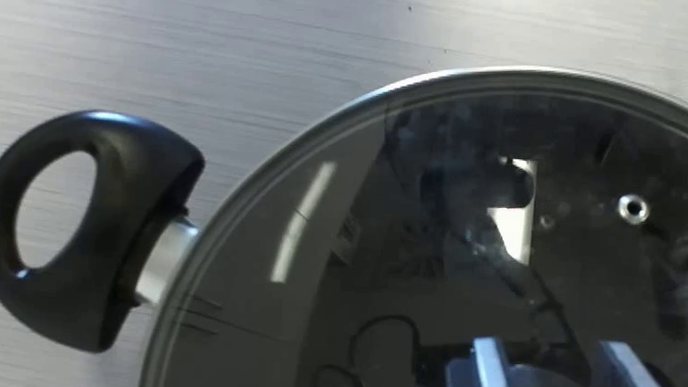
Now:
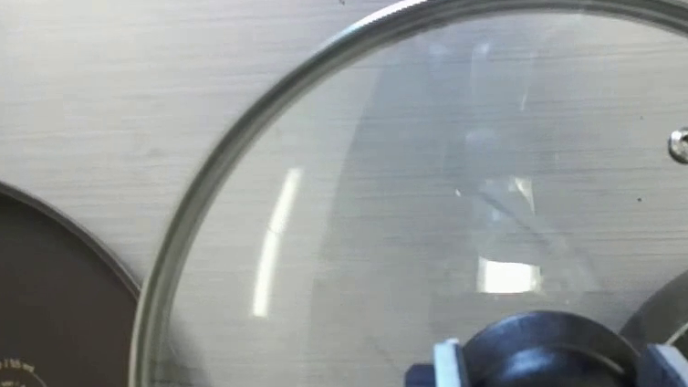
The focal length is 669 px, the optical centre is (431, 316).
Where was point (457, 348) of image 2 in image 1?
moved
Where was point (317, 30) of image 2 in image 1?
out of view
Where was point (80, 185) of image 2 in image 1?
out of view
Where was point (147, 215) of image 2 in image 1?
out of view
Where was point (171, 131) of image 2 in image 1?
out of view
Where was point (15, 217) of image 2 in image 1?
out of view
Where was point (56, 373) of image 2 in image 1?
out of view
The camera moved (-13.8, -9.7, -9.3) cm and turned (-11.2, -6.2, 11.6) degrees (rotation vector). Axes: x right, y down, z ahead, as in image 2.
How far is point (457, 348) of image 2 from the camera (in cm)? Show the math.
In image 1: it moved, so can't triangulate
Depth by eye ≈ 16.1 cm
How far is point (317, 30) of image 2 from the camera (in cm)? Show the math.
In image 1: out of view, so can't triangulate
Depth by eye ≈ 40.5 cm
